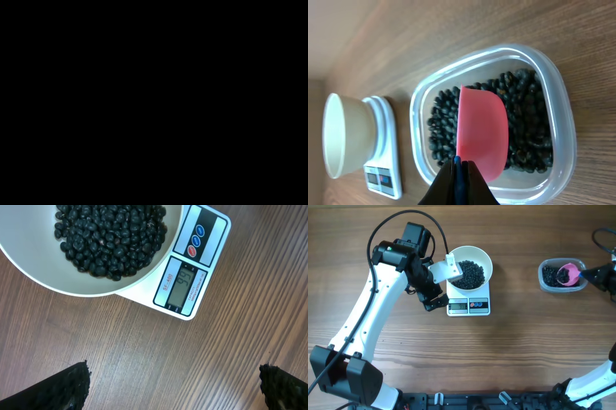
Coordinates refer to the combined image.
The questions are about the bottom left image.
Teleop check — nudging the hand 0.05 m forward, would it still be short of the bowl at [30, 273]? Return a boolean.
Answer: True
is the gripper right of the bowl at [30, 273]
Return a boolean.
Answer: True
